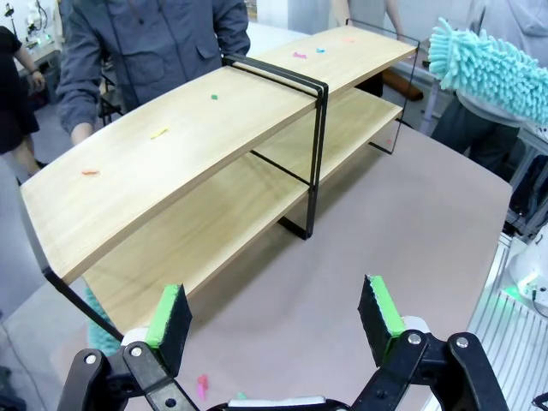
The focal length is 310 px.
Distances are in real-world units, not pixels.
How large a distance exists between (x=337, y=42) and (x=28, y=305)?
191.4cm

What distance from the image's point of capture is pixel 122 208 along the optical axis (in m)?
0.29

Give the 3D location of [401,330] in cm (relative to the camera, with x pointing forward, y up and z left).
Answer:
(9.9, -4.3, -4.6)

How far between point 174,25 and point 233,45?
20.3 cm

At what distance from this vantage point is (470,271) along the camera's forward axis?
0.61m

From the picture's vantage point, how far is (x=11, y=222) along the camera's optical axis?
174.2 centimetres

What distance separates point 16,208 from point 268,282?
2.35 m

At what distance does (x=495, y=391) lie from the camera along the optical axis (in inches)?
2.45

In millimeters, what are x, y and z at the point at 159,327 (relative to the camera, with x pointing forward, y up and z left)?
(104, -43, 42)

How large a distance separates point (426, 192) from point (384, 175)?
0.420ft

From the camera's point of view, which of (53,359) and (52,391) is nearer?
(53,359)

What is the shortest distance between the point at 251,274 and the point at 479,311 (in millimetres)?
616

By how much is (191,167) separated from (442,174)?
0.76 metres

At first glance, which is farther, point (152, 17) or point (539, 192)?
point (539, 192)

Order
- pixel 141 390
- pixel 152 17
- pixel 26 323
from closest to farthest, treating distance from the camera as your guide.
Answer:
pixel 141 390 → pixel 152 17 → pixel 26 323

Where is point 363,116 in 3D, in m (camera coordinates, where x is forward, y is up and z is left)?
(0.714, 0.227, -0.219)

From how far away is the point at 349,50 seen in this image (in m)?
0.57

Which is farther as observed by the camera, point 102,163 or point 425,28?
point 425,28

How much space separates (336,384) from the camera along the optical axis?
1.553ft

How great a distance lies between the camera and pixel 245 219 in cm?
51.0

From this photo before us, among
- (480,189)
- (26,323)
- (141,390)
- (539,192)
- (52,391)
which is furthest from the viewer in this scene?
(539,192)

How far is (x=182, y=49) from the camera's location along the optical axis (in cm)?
71.6

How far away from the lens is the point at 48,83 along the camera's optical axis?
9.220 feet
